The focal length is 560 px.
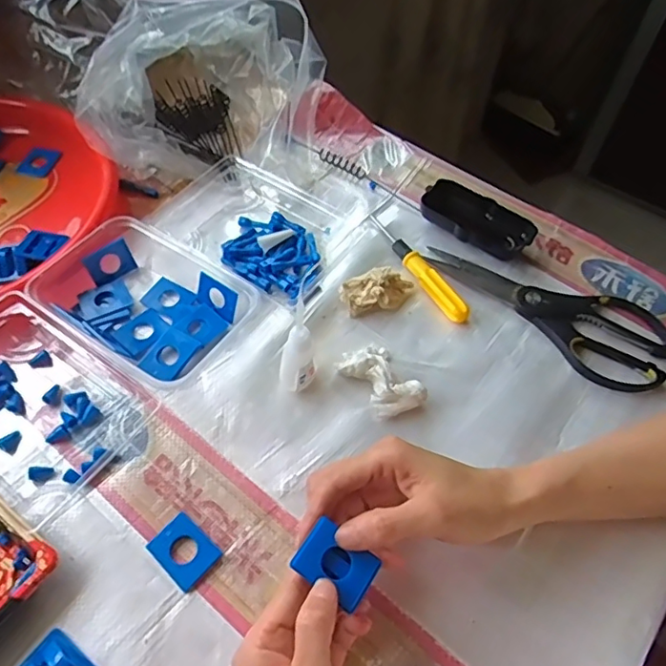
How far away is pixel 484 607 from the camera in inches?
13.98

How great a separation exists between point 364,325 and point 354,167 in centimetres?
21.0

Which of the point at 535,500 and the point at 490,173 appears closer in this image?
the point at 535,500

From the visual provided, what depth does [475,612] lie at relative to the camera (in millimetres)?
353

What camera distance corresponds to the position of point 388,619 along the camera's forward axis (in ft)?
1.14

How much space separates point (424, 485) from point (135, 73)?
0.46 meters

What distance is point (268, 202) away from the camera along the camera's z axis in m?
0.56

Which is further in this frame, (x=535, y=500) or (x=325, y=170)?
(x=325, y=170)

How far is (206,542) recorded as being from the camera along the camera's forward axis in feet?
1.22

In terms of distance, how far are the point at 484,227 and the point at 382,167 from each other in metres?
0.13

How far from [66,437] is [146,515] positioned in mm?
90

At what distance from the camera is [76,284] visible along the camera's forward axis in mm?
478

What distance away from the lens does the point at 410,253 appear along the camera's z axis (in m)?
0.52

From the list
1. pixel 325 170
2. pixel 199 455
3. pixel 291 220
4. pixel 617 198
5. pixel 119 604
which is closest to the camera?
pixel 119 604

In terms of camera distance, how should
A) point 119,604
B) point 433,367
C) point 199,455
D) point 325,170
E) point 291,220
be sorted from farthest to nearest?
point 325,170, point 291,220, point 433,367, point 199,455, point 119,604

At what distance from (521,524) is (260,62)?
502 mm

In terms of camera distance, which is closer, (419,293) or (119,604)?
(119,604)

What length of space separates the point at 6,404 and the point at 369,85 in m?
1.49

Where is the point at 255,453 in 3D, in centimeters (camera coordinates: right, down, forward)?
(-5.7, 8.9, 41.0)

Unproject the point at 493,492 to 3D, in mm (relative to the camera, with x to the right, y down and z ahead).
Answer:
(98, 97, 338)

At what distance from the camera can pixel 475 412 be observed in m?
0.44

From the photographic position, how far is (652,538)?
1.248 ft

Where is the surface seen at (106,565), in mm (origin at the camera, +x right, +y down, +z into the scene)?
(-148, 152, 362)
